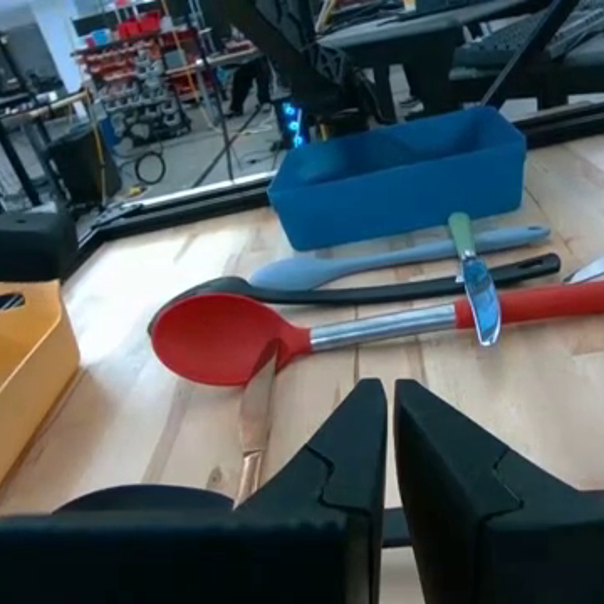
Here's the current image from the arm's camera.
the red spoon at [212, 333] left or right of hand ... Left.
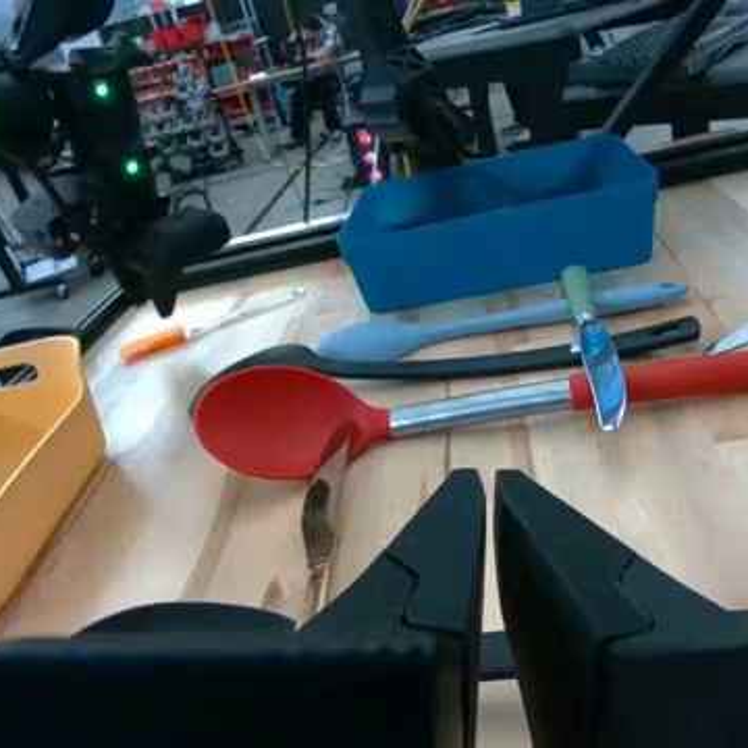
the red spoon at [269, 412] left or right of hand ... Left.
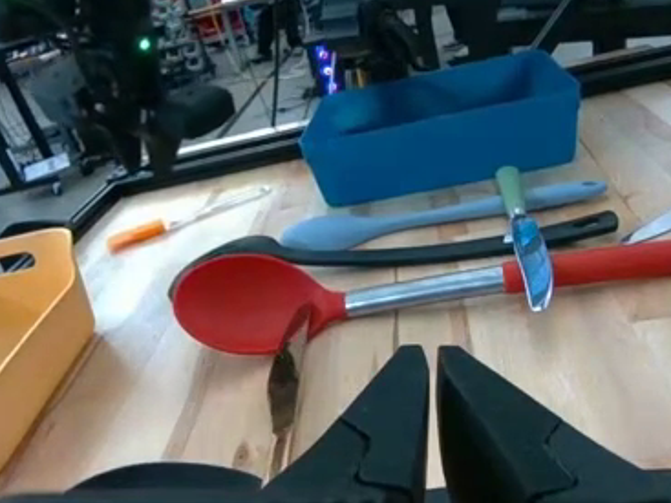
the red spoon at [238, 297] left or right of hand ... Left.
